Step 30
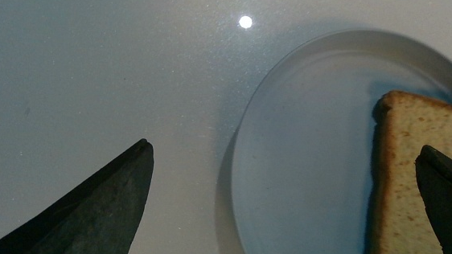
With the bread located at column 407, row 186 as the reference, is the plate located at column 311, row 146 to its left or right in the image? Left
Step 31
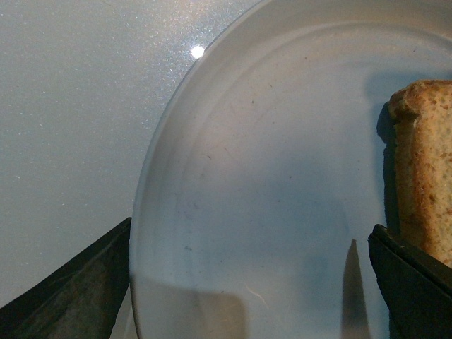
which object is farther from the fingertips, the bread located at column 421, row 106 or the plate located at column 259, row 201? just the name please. The bread
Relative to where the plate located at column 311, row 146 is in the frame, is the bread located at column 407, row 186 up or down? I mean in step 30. Down
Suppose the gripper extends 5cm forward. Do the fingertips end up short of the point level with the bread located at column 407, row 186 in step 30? Yes
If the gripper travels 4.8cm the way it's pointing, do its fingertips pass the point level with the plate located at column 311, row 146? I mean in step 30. No
